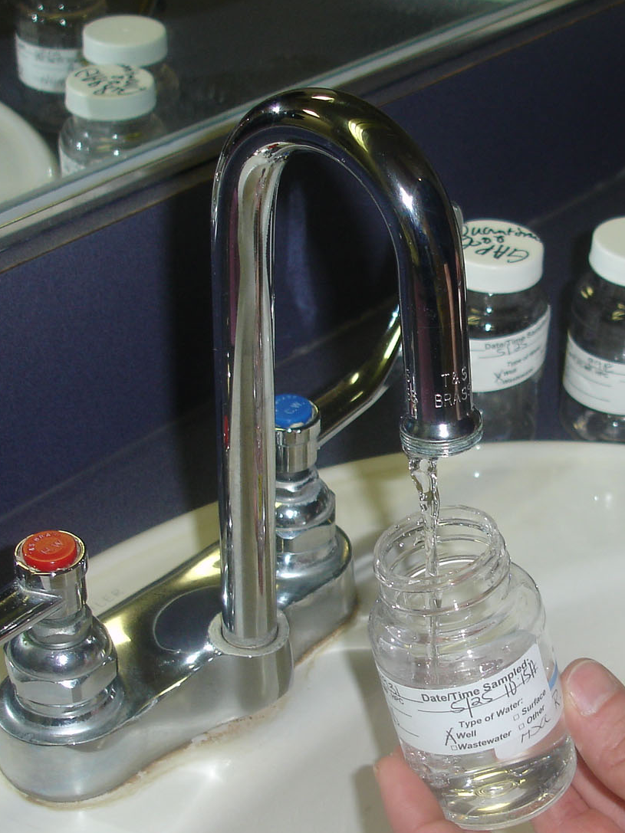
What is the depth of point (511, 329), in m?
0.66
